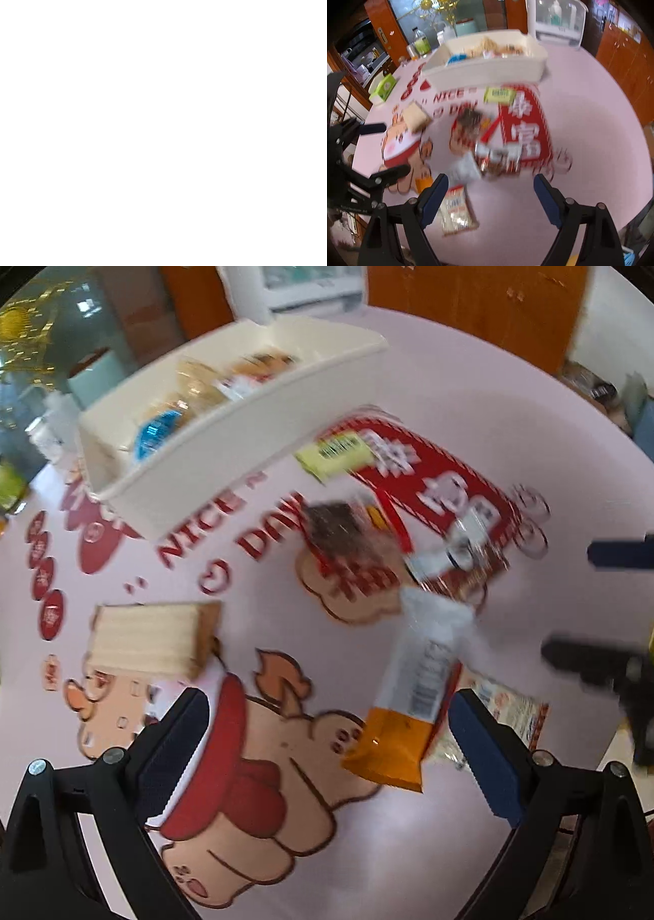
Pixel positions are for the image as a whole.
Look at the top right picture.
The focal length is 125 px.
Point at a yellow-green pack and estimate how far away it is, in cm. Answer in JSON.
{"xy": [500, 94], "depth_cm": 26.5}
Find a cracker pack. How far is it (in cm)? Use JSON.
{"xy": [454, 210], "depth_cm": 17.5}
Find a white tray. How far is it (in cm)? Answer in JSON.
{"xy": [486, 71], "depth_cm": 25.6}
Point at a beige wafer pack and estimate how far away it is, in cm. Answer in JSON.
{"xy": [416, 117], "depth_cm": 27.8}
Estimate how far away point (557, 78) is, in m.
0.295
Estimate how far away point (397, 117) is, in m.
0.313
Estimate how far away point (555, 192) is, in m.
0.081
